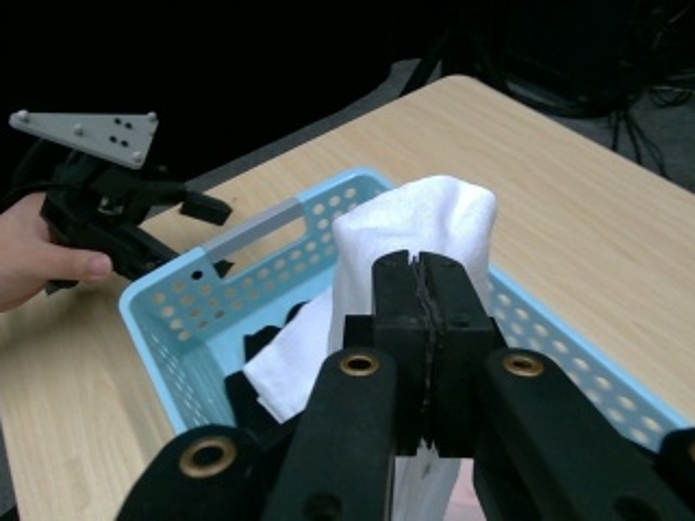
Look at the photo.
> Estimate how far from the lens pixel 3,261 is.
It's 33.1 cm away.
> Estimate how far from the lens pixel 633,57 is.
It's 149.1 cm away.
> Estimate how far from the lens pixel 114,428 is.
It's 35.0 cm away.
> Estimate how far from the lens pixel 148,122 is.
It's 34.5 cm away.
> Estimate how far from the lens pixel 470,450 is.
It's 7.9 cm away.
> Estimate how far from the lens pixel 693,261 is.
It's 38.5 cm away.
